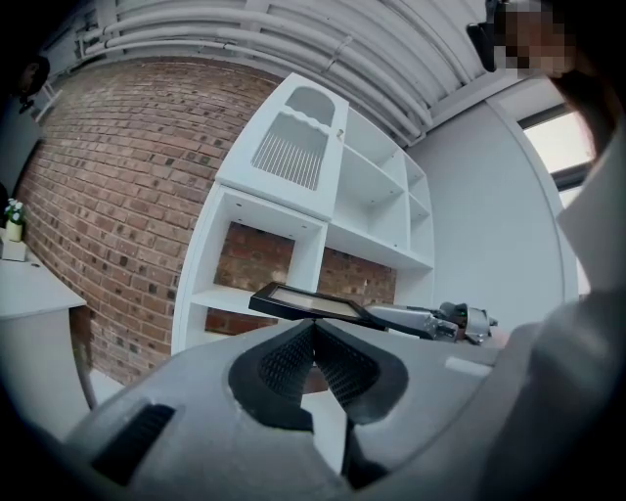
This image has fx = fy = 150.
Relative to the camera, the surface at (377, 294) sits at a depth of 87 cm.
Looking through the camera, the surface at (423, 336) is about 13 cm away.
From the viewpoint of this photo, the surface at (390, 299) is 93 cm away.
The image puts the surface at (407, 270) at a depth of 82 cm.
